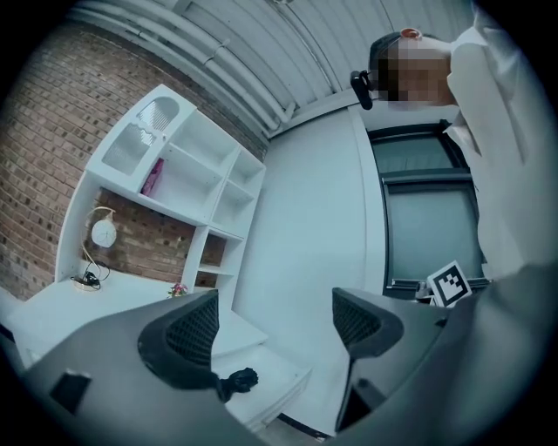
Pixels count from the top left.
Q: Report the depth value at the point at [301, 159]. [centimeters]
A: 115.1cm or so.
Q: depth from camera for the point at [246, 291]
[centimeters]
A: Around 99.6cm.
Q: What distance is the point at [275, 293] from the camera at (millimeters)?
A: Its depth is about 836mm.
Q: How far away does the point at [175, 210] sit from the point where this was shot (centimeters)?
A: 58.0cm from the camera.
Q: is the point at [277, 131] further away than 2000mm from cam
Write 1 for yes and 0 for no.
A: 0
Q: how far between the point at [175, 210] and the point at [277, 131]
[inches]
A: 53.7in or so.
